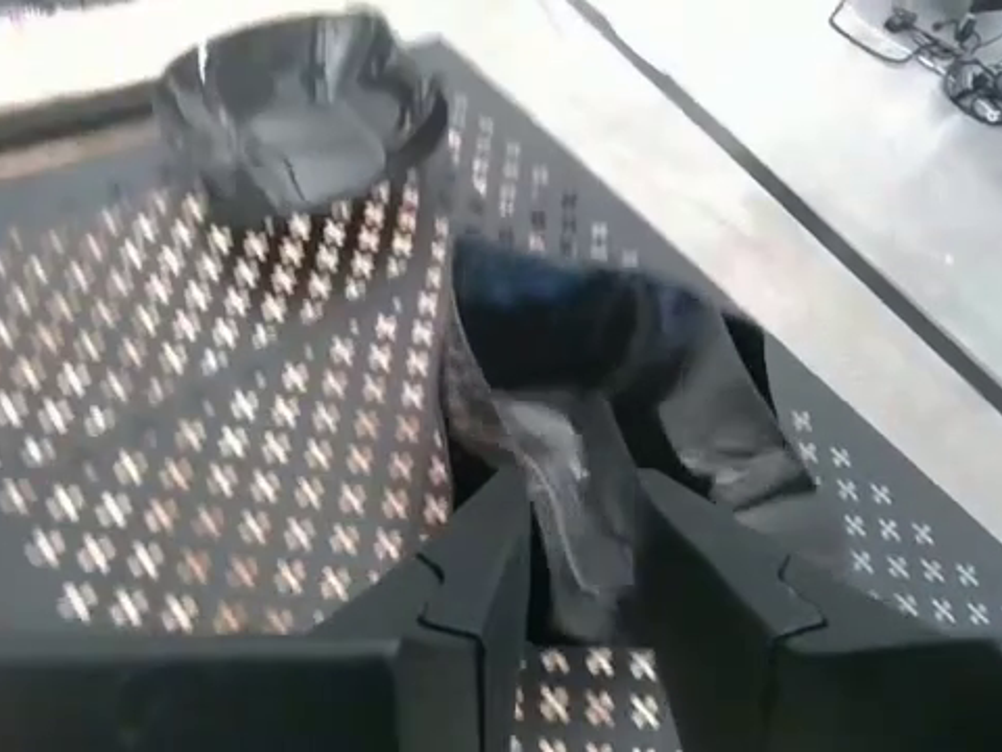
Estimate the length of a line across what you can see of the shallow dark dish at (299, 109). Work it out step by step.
Actual size ≈ 8.5 cm
Opposite edges: (178, 152), (418, 72)
Size in pixels = sqrt((418 - 178)^2 + (152 - 72)^2) = 253 px
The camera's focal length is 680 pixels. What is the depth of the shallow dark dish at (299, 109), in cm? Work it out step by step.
Depth = focal length * actual size / size in pixels = 680 * 8.5 / 253 = 22.8 cm
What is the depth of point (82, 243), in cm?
20.9
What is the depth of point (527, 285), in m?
0.186
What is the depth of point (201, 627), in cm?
16.0
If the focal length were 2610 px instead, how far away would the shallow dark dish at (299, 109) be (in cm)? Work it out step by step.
Depth = focal length * actual size / size in pixels = 2610 * 8.5 / 253 = 87.7 cm
